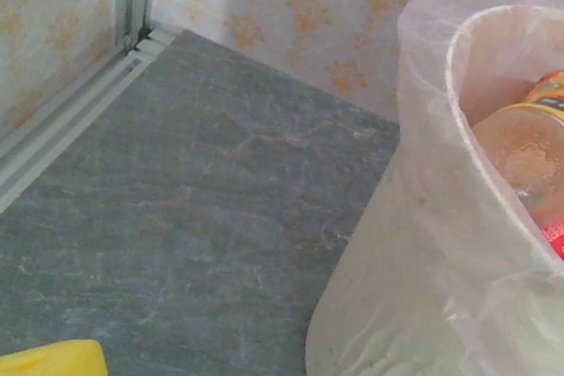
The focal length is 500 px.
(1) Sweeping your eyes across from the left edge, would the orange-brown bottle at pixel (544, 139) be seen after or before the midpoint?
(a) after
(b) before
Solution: (a) after
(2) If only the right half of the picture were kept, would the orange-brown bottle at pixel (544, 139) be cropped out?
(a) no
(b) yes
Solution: (a) no
